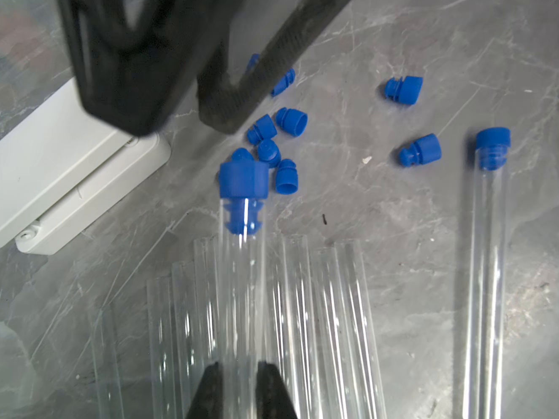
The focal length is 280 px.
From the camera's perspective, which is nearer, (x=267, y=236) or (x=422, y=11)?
(x=267, y=236)

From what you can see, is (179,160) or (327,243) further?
(179,160)

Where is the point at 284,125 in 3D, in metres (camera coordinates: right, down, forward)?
(0.002, -0.056, 0.209)

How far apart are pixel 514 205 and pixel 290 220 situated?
129 mm

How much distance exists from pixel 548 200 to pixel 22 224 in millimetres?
334

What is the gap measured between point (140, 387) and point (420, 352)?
0.181 metres

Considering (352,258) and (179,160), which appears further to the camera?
(179,160)

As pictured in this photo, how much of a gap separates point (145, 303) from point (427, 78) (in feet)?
0.813

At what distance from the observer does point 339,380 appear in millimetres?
170

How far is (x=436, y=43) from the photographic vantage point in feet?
0.696

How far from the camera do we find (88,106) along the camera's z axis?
2.52 inches

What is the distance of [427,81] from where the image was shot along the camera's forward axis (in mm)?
207

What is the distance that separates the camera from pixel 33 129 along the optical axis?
18.8cm

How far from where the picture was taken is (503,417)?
156 mm

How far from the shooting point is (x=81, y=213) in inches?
8.12

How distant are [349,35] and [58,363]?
32.5cm

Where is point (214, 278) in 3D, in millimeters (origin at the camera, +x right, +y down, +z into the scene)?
(-47, 46, 195)

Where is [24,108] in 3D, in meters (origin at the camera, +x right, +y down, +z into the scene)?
(-0.266, -0.098, 0.269)

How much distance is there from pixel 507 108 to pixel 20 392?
393 millimetres

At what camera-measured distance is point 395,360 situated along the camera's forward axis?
16.9 cm

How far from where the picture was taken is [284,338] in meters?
0.179
